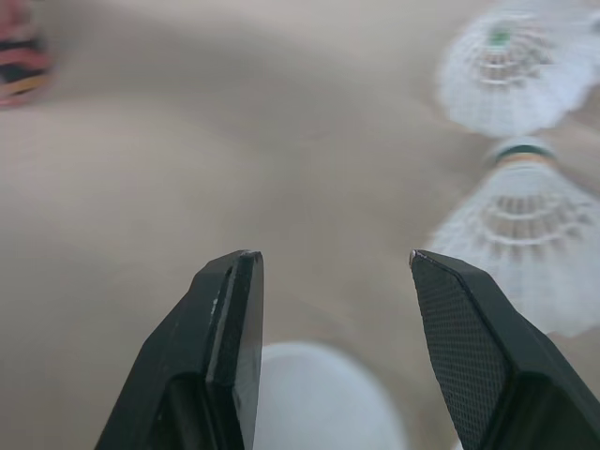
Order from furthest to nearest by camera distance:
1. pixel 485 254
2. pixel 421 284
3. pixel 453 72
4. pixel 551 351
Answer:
pixel 453 72 > pixel 485 254 > pixel 421 284 > pixel 551 351

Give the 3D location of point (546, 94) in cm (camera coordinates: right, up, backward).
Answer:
(10.8, 6.0, -16.0)

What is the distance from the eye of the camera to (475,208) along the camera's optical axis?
5.69 inches

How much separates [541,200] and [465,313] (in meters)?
0.097

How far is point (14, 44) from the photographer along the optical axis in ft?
0.708

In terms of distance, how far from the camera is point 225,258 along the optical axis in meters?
0.086

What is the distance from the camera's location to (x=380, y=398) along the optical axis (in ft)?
0.343

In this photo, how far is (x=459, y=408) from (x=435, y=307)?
2.2cm

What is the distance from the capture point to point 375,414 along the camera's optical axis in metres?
0.103

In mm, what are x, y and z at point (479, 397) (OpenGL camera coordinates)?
(32, -31, -66)

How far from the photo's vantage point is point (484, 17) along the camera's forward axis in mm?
171

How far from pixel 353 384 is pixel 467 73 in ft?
0.494

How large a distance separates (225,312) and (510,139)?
15.0 cm

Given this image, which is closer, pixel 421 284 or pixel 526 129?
pixel 421 284

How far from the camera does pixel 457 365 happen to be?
7.5 cm

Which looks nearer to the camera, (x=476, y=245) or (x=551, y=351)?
(x=551, y=351)

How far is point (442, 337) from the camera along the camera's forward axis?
83 millimetres

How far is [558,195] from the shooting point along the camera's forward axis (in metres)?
0.139

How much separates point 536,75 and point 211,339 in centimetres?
17.3

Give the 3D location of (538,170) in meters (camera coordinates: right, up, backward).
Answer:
(0.095, 0.024, -0.146)

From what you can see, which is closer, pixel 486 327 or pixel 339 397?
pixel 486 327

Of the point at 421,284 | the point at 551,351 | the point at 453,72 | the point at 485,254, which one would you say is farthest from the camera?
the point at 453,72
